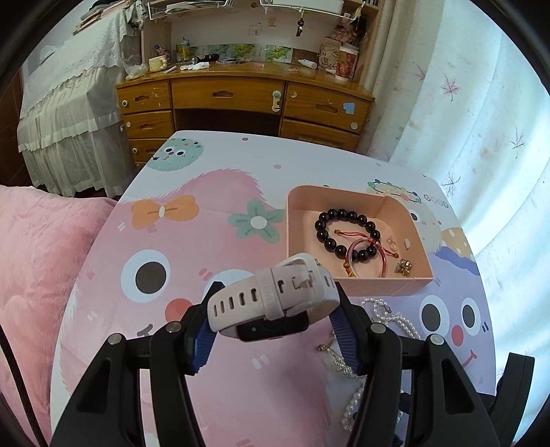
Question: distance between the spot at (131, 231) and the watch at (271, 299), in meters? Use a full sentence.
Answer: Measured in 3D, the distance from the spot at (131, 231) to the watch at (271, 299) is 0.260 metres.

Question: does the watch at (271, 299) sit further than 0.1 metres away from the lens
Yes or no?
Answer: no

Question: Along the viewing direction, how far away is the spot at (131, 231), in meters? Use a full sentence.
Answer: The spot at (131, 231) appears at a camera distance of 0.244 metres.

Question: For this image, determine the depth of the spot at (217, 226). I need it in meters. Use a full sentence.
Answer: The camera's distance to the spot at (217, 226) comes out to 0.265 metres.

